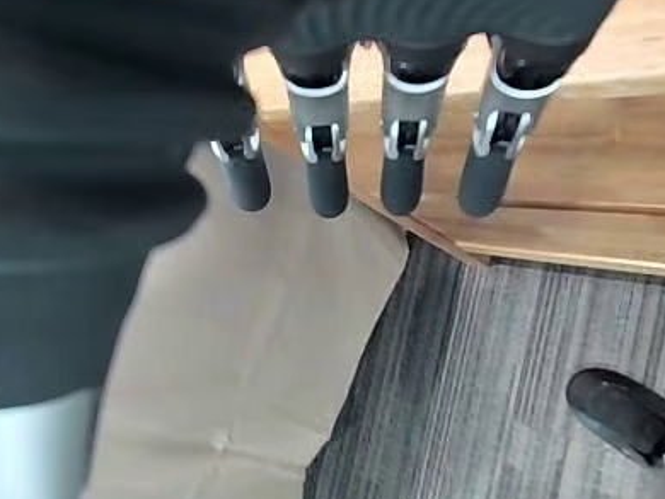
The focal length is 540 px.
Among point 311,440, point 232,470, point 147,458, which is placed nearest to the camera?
point 147,458

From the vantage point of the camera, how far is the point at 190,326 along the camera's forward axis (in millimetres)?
439

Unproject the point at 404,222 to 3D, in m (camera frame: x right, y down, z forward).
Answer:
(0.078, -0.028, 0.589)

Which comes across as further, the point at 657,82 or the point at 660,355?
the point at 660,355

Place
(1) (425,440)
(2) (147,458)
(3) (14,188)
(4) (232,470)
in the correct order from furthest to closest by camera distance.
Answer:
1. (1) (425,440)
2. (4) (232,470)
3. (2) (147,458)
4. (3) (14,188)

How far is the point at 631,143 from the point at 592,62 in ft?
0.21

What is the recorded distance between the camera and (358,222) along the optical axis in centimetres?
60.1

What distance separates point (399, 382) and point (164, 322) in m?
0.42

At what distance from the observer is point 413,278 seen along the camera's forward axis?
784mm

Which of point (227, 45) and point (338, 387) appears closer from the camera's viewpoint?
point (227, 45)

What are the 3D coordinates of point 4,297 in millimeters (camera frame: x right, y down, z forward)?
(-32, 5, 51)

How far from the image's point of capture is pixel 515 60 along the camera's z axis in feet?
0.35

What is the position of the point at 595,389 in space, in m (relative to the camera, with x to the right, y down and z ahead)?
(0.291, 0.155, 0.592)

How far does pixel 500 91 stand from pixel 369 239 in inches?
19.36

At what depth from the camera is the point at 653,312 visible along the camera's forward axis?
1.975ft

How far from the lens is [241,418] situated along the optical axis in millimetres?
489

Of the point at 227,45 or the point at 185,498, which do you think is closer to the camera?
the point at 227,45

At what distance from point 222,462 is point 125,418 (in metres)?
0.11

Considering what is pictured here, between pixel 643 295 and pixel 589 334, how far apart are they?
0.232 feet

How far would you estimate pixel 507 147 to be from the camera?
5.68 inches

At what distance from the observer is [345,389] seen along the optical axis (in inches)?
23.78

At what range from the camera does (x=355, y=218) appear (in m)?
0.59

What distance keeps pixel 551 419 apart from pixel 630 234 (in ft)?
0.96
